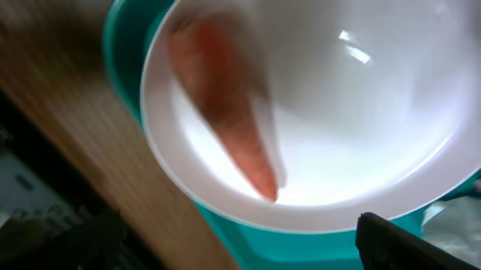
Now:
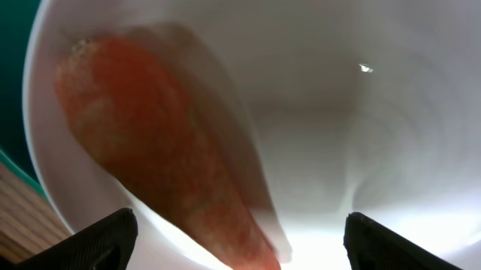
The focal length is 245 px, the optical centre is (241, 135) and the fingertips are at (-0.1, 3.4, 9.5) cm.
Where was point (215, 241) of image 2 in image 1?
[239, 150]
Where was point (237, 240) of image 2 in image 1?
[252, 152]
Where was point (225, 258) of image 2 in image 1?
[244, 165]
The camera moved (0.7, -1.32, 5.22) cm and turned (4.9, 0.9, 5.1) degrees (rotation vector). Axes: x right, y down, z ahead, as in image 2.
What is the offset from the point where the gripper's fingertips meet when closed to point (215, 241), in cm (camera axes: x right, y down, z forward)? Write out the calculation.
In image 1: (239, 150)
Lens distortion: small
With the camera's turn undone = (239, 150) rotated by (-4.9, -0.9, -5.1) degrees = (237, 171)
Shift in y = 171 - 241 = -70 px
Pixels from centre = 171 - 135 = 36 px
Depth = (focal length * move down - pixels from centre * move ahead) / shift = (245 * (-1.32) - 36 * 5.22) / (-70) = (-323.4 - 187.92) / (-70) = -511.32 / (-70) = 7.3 cm
Right of the camera = (x - centre x) * depth / focal length = (215 - 241) * 7.3 / 245 = -0.8 cm
Down from the camera = (y - centre y) * depth / focal length = (241 - 135) * 7.3 / 245 = 3.2 cm
Offset = (right, down, depth) - fingertips = (-0.8, 3.2, 7.3) - (-0.1, 3.4, 9.5) = (-0.7, -0.2, -2.2) cm
Is that point where the fingertips would close? maybe
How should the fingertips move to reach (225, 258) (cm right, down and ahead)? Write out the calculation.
In image 1: (244, 165)
Lens distortion: small
With the camera's turn undone = (244, 165) rotated by (-4.9, -0.9, -5.1) degrees = (244, 186)
Shift in y = 186 - 258 = -72 px
Pixels from centre = 186 - 135 = 51 px
Depth = (focal length * move down - pixels from centre * move ahead) / shift = (245 * (-1.32) - 51 * 5.22) / (-72) = (-323.4 - 266.22) / (-72) = -589.62 / (-72) = 8.2 cm
Right of the camera = (x - centre x) * depth / focal length = (225 - 241) * 8.2 / 245 = -0.5 cm
Down from the camera = (y - centre y) * depth / focal length = (258 - 135) * 8.2 / 245 = 4.1 cm
Offset = (right, down, depth) - fingertips = (-0.5, 4.1, 8.2) - (-0.1, 3.4, 9.5) = (-0.4, 0.7, -1.3) cm
Is that point where the fingertips would close? yes
